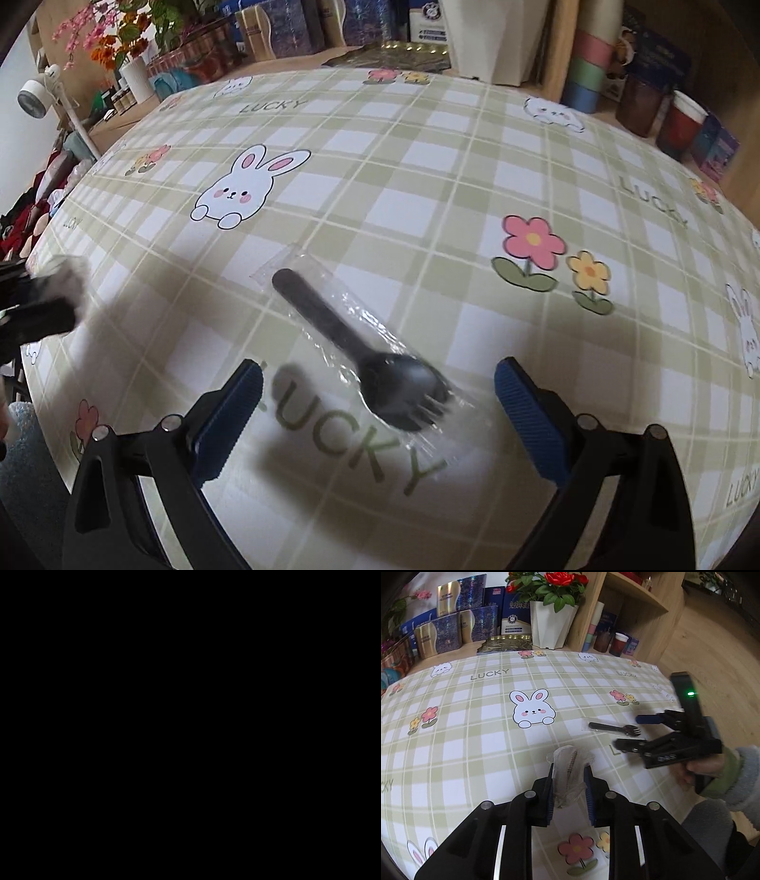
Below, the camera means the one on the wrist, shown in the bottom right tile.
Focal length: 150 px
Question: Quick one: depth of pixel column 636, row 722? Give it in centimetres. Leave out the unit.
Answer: 28.7

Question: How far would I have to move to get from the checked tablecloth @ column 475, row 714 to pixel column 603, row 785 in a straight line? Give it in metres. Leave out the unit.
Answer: 0.222

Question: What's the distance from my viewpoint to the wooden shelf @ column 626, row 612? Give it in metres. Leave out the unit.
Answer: 0.633

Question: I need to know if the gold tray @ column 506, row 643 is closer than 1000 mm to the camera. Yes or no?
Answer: Yes

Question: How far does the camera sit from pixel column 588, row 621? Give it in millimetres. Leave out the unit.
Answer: 408

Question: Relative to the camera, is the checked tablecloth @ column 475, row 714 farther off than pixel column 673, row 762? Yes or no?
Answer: Yes

